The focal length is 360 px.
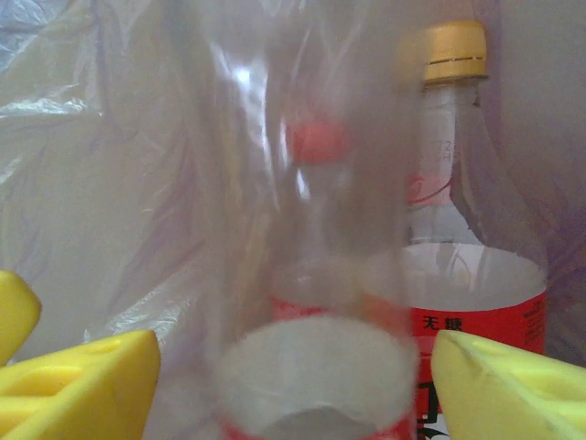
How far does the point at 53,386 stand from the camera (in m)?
0.073

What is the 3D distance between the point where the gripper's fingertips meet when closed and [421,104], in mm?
97

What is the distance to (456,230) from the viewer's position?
0.126 metres

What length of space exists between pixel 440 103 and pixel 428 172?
0.025 meters

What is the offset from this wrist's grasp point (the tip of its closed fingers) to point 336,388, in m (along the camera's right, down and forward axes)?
(0.011, 0.012, 0.004)

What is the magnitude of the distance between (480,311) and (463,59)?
8.5 centimetres

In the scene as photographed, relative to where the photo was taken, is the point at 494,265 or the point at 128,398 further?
the point at 494,265

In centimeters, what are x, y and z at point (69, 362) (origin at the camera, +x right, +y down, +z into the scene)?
(-4.5, 2.9, 7.2)

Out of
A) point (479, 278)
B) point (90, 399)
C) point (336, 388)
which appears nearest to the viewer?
point (90, 399)

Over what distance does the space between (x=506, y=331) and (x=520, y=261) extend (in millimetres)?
24

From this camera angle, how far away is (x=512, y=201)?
0.128 meters

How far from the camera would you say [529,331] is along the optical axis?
12.0 centimetres

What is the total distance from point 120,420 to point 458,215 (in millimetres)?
116

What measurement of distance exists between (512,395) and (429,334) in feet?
0.198

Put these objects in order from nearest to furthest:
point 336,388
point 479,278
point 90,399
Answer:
point 90,399
point 336,388
point 479,278

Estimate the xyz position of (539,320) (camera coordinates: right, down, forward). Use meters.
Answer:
(0.086, 0.035, 0.123)

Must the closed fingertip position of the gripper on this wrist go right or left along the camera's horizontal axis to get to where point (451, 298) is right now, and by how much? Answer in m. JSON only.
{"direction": "right", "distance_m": 0.053}

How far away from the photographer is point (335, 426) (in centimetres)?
9.5

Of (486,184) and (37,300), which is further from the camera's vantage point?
(486,184)

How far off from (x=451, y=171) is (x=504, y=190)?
2.1cm

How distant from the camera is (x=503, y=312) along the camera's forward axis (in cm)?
11.8

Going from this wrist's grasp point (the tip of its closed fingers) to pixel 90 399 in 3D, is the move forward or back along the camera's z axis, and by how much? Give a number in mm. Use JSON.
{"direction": "back", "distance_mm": 29}

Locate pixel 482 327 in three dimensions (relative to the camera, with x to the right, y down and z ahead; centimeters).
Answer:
(6.3, 3.5, 11.7)

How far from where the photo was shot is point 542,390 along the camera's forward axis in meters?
0.072

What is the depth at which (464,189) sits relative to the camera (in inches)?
5.01

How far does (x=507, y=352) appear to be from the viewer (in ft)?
0.254

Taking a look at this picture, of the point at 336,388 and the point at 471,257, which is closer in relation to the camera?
the point at 336,388
